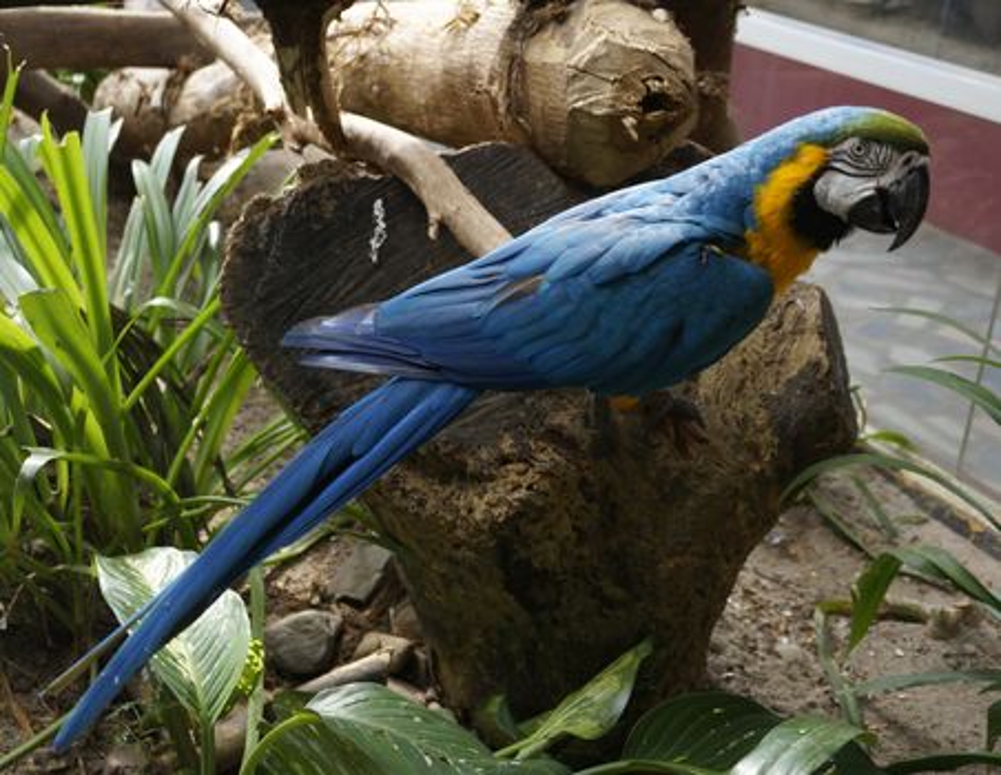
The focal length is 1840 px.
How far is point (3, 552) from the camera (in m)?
1.53
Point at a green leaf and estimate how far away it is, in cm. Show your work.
Location: (83, 233)
Edges: (45, 118), (118, 388)
Span in pixels = √((118 − 45)² + (388 − 118)²) = 280 px
Real span ≈ 23.7 cm
Distance from the camera = focal length × real span / span in pixels = 1840 × 23.7 / 280 = 155.7 cm
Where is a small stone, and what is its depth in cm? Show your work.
Location: (304, 643)
Edges: (269, 654), (342, 625)
Span in pixels = √((342 − 269)² + (654 − 625)²) = 79 px
Real span ≈ 7.0 cm
Distance from the camera = focal length × real span / span in pixels = 1840 × 7.0 / 79 = 163.0 cm
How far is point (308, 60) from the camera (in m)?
1.45
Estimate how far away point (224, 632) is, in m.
1.38
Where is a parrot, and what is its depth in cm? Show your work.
Location: (559, 326)
Edges: (54, 745), (904, 120)
Span in pixels = √((904 − 54)² + (745 − 120)²) = 1055 px
Real span ≈ 76.0 cm
Distance from the camera = focal length × real span / span in pixels = 1840 × 76.0 / 1055 = 132.5 cm
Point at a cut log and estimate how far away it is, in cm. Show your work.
Location: (534, 461)
Edges: (242, 222), (729, 590)
Span in pixels = √((729 − 242)² + (590 − 222)²) = 610 px
Real span ≈ 48.7 cm
Distance from the camera = focal length × real span / span in pixels = 1840 × 48.7 / 610 = 146.9 cm
